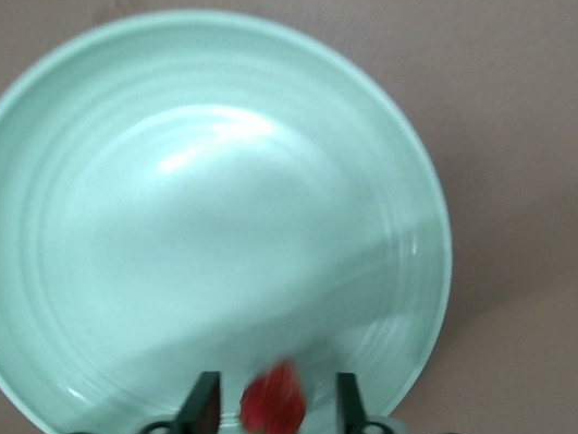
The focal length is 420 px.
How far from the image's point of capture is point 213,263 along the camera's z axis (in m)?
0.19

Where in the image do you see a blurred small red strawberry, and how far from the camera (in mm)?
(273, 405), 174 mm

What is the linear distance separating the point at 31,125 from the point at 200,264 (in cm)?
8.5

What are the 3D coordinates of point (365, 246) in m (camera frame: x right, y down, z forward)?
(0.034, 0.013, 0.186)

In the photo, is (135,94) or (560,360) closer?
(135,94)

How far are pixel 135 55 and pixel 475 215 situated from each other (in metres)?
0.16

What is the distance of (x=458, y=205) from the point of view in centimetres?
19.3

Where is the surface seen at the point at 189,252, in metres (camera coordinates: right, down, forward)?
(-0.044, 0.016, 0.188)

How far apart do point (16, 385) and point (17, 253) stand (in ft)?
0.18

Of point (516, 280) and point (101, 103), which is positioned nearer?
point (101, 103)

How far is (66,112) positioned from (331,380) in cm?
16.0

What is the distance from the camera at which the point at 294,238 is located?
188 millimetres

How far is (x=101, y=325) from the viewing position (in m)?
0.19

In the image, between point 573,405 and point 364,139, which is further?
point 573,405

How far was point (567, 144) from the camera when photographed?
18.9 cm

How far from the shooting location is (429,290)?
17.8 centimetres

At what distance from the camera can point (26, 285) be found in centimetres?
18.0

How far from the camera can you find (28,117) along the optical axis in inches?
6.43
